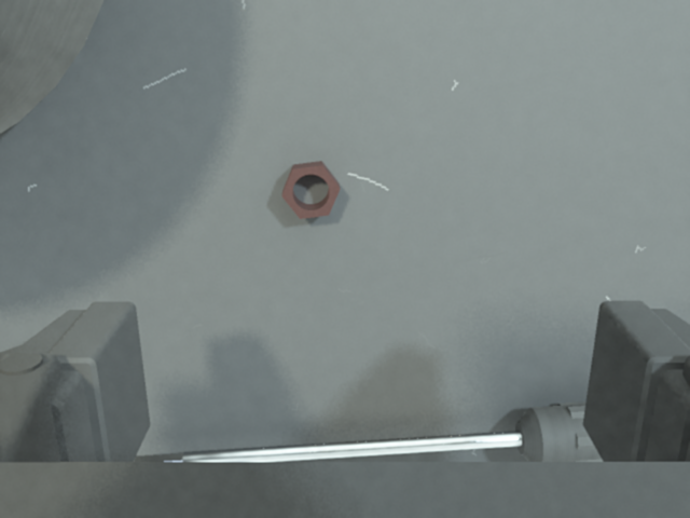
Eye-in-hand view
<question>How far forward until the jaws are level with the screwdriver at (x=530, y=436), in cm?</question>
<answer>Approx. 2.9 cm.</answer>
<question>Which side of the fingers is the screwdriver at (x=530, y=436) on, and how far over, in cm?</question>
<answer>3.5 cm to the right or so.</answer>
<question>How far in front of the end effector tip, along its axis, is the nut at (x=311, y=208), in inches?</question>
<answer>Approximately 1.4 in.</answer>
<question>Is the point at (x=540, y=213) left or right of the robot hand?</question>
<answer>Should be right.</answer>
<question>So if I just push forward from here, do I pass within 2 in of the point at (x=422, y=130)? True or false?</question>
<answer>true</answer>
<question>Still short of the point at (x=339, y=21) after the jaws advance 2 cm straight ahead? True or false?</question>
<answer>true</answer>
